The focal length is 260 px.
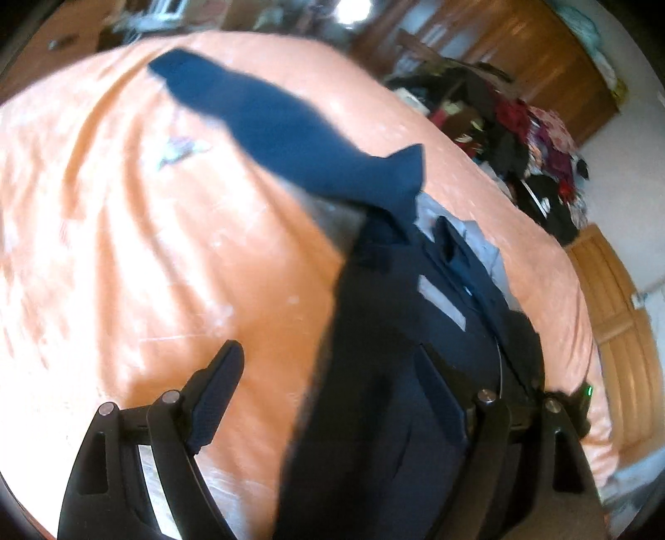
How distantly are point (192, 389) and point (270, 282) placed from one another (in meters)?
0.109

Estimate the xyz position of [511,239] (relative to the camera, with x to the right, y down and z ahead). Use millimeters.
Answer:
(598, -118, 694)

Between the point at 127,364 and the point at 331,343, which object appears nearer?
the point at 127,364

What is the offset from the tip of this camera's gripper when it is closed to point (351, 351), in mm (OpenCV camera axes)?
(15, 22, 52)

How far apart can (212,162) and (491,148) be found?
5.332ft

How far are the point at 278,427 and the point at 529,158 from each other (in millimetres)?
1852

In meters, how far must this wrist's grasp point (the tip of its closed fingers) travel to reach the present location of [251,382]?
0.057

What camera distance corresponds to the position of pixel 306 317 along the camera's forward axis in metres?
0.182

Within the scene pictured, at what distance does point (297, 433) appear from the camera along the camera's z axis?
136mm

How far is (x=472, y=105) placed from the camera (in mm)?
1078

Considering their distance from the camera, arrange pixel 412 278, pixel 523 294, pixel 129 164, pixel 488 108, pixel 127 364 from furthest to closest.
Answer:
1. pixel 488 108
2. pixel 523 294
3. pixel 412 278
4. pixel 129 164
5. pixel 127 364

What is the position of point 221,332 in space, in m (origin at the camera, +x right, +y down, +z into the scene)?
(-0.068, 0.035, 0.144)

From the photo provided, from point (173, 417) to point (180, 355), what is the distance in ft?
0.231

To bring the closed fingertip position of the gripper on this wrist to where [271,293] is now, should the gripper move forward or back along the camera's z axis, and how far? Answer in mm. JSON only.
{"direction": "forward", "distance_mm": 45}

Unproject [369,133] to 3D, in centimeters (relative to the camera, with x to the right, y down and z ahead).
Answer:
(6.0, -22.7, 36.6)

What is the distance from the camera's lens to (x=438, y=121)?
1.297 m

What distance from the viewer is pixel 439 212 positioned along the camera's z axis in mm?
371

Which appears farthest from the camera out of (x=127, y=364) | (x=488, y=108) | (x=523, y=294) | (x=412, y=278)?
(x=488, y=108)

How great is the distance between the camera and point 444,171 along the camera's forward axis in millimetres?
546

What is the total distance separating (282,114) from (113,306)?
0.260m

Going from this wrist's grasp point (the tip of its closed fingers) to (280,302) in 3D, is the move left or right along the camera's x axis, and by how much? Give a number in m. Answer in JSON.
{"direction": "left", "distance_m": 0.036}

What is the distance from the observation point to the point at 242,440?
0.116 metres

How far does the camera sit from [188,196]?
0.557 ft

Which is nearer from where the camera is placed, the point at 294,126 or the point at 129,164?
the point at 129,164

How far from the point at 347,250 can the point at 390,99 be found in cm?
73.2

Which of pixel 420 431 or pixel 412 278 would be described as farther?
pixel 412 278

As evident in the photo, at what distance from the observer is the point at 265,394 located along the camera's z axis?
0.458 feet
